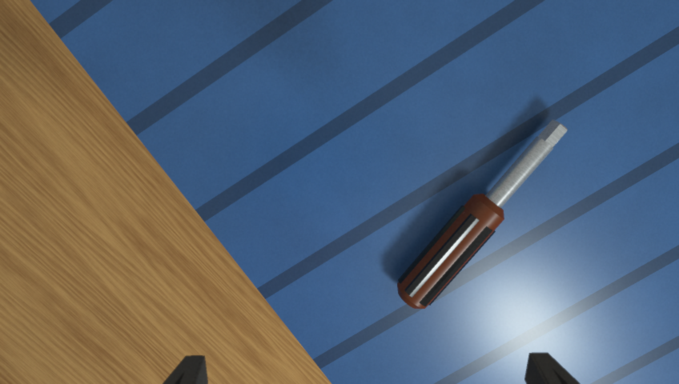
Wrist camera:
### i need the depth for the screwdriver near column 471, row 227
A. 23.2 centimetres B. 8.2 centimetres C. 13.8 centimetres
A.

### Would you say the screwdriver near column 471, row 227 is left or right of the gripper?
A. right B. left
A.

### Looking at the wrist feed, should the fingers be moved up or down to point at the point at column 305, row 110?
A. down B. up
B.

### Report the depth value at the point at column 22, row 261.
A. 24.7 centimetres B. 47.8 centimetres
A.

### Measure how far the point at column 71, row 310 is from the gripper's fingertips.
A. 33.8 centimetres B. 17.4 centimetres C. 65.4 centimetres
B.

### How far is the point at column 305, row 110 in front of your fingers, counting only the gripper's forward direction?
A. 5.2 centimetres B. 10.7 centimetres
B.

### How far must the arm move sideways so the gripper is aligned with the point at column 22, row 261?
A. left 15.9 centimetres B. right 15.9 centimetres
A.

